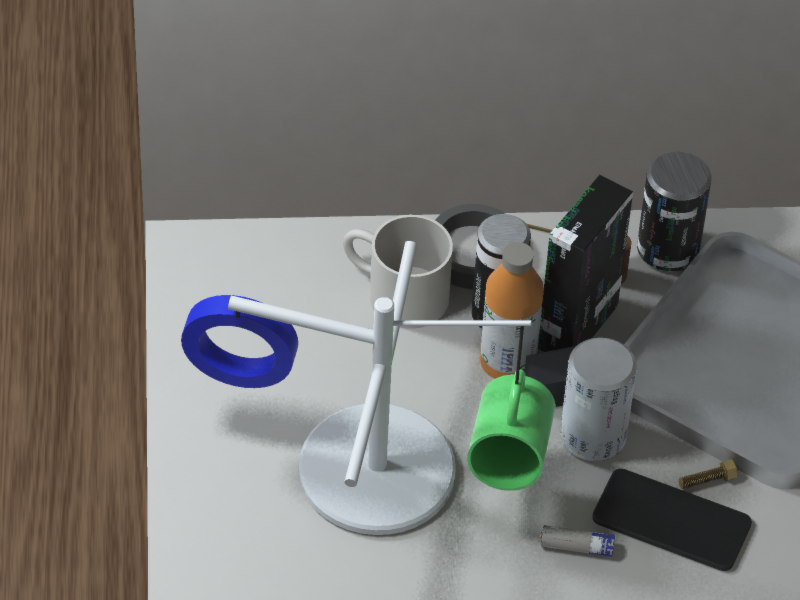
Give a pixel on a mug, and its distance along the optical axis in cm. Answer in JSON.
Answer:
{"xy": [426, 268], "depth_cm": 331.4}

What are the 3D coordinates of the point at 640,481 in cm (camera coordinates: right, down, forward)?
(23.7, 17.9, 314.9)

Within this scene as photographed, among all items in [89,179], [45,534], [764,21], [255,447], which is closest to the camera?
[255,447]

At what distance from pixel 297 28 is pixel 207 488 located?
2.065 feet

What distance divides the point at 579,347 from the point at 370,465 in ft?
0.774

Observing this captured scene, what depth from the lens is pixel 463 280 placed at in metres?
3.299

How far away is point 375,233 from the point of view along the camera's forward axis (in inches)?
127.62

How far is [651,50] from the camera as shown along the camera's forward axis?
141.36 inches

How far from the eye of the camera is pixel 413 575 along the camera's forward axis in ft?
10.105

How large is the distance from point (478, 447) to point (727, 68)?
750mm

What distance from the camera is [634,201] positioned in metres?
3.792

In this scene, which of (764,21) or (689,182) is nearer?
(689,182)

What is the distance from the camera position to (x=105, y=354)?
4.191 m

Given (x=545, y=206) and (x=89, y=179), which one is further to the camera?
(x=89, y=179)

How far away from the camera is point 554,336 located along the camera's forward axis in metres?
3.229

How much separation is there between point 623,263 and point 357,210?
60.3 centimetres

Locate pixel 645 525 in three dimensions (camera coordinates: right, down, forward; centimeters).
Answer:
(23.9, 22.0, 311.6)

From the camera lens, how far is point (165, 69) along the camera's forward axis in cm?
357.1
